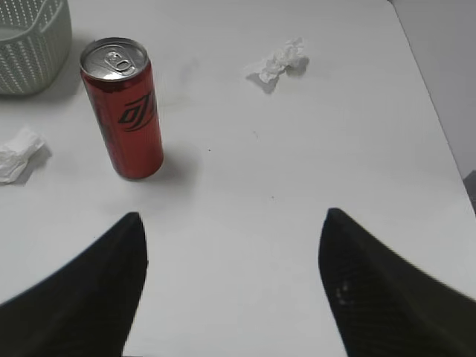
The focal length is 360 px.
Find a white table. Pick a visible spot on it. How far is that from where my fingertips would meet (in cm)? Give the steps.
Where the fingertips would meet: at (236, 241), depth ~ 12.1 cm
White table: at (297, 149), depth ~ 43.1 cm
Ahead = object depth - fingertip depth = 43.1 - 12.1 = 31.0 cm
Right of the fingertips ~ 7.0 cm
Down from the fingertips ~ -4.4 cm
Distance = sqrt(ahead**2 + right**2 + down**2) = sqrt(31.0**2 + 7.0**2 + (-4.4)**2) = 32.1 cm
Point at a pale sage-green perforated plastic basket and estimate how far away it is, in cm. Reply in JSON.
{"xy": [33, 44], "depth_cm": 40.7}
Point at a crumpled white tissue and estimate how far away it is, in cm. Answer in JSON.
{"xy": [18, 152], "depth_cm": 38.5}
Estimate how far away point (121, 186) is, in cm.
38.8
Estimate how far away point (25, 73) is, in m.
0.42
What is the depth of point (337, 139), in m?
0.44
